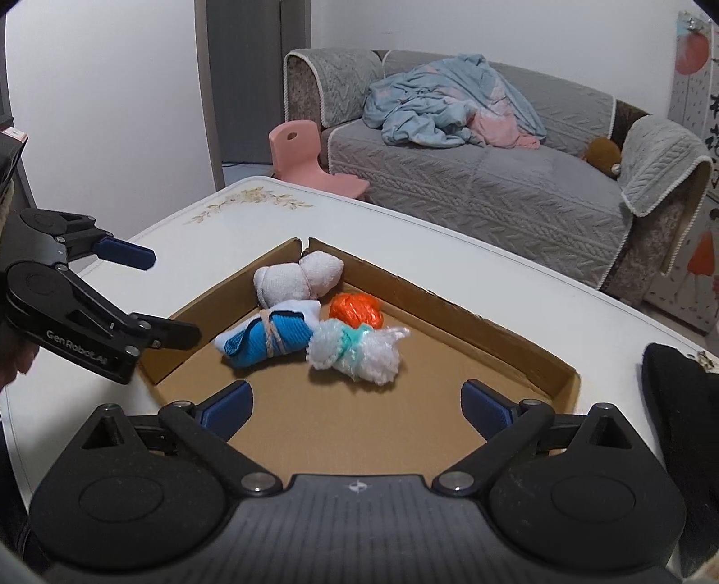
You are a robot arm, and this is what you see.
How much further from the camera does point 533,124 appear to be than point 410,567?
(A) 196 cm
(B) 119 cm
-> B
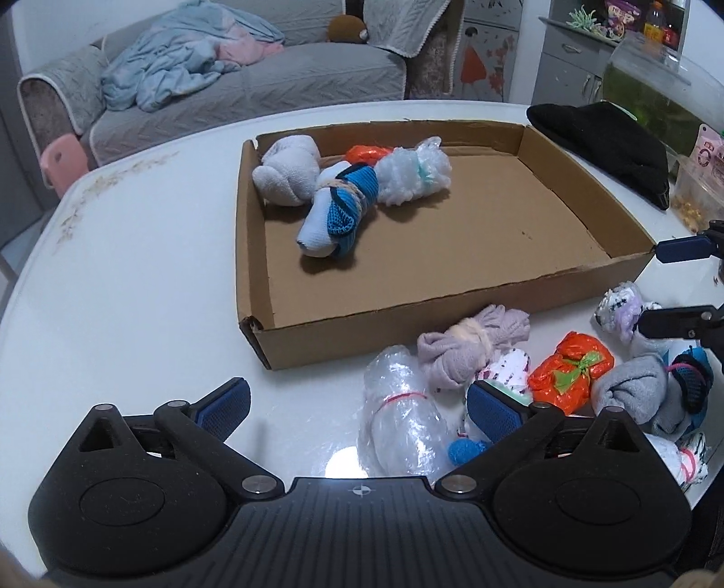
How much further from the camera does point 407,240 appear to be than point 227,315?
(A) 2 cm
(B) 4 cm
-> B
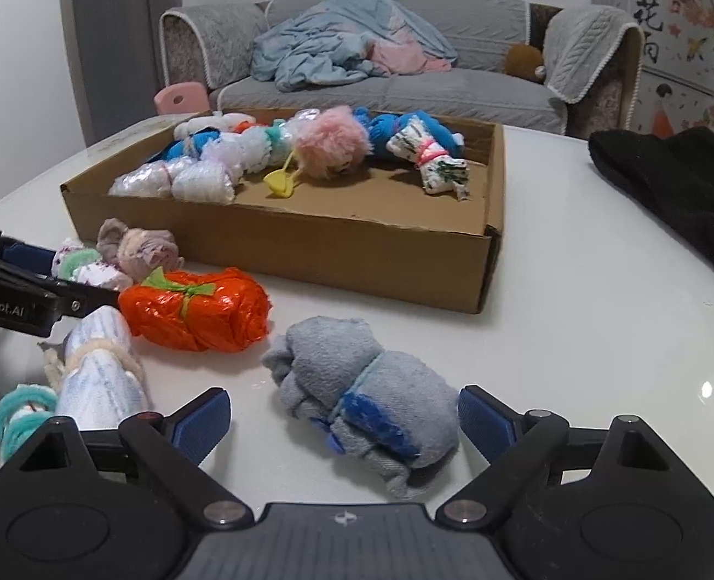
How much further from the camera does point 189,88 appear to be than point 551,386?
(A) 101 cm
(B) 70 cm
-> A
